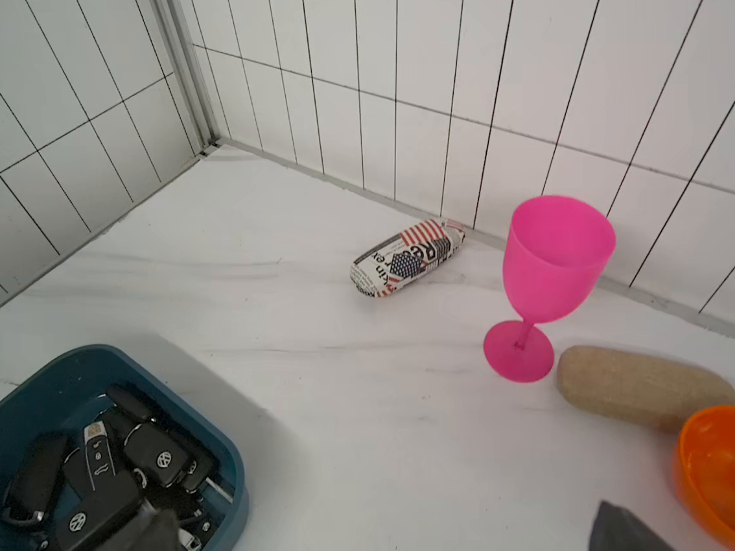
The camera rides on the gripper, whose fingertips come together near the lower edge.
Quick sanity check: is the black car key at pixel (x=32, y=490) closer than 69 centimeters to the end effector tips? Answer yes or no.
Yes

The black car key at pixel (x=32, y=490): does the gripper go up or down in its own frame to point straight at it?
Down

